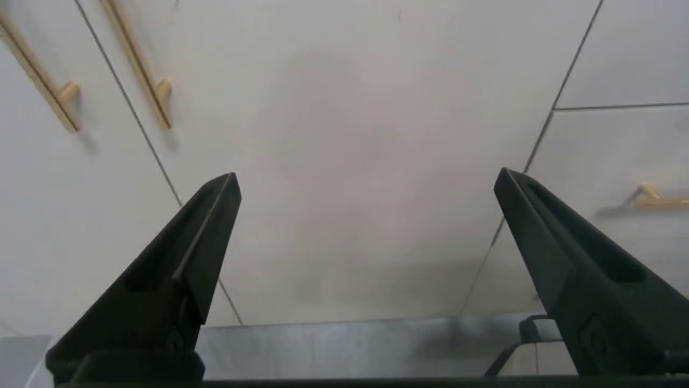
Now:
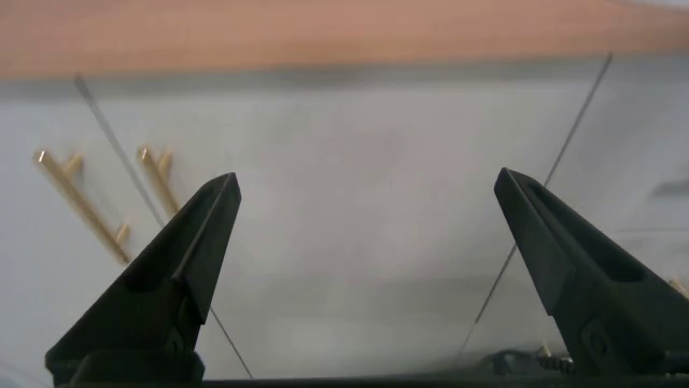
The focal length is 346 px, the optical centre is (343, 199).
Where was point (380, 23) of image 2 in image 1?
out of view
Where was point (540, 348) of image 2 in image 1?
hidden
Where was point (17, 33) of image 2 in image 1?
out of view
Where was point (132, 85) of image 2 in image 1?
out of view
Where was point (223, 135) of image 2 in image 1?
out of view
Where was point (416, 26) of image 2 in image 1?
out of view
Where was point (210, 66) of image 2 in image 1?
out of view
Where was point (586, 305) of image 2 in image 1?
on the gripper
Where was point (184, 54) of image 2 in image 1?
out of view
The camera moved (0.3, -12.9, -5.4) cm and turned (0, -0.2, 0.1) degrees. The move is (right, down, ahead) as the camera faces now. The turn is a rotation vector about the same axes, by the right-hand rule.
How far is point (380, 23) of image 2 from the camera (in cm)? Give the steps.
Same point in image 1: out of view, so can't triangulate
Depth by eye ~ 19.7 cm
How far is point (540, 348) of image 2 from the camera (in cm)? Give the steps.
Same point in image 1: hidden, so can't triangulate
Depth by eye ~ 64.1 cm
